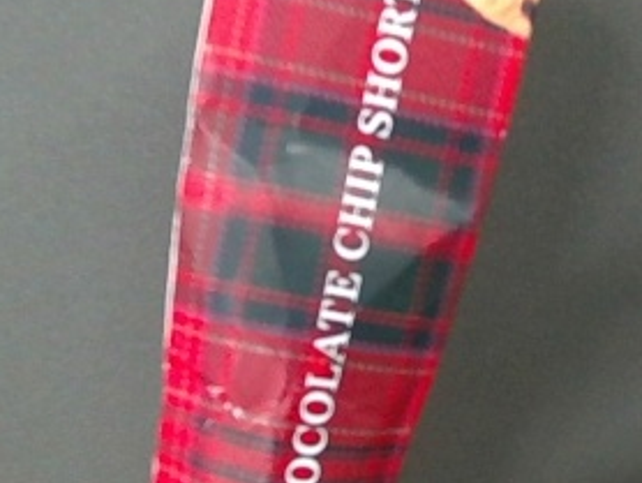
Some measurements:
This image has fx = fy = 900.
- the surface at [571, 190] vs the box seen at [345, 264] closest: the box seen at [345, 264]
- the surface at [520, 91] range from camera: 7.5 inches
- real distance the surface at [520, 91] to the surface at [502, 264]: 1.5 inches
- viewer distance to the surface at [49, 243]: 7.7 inches
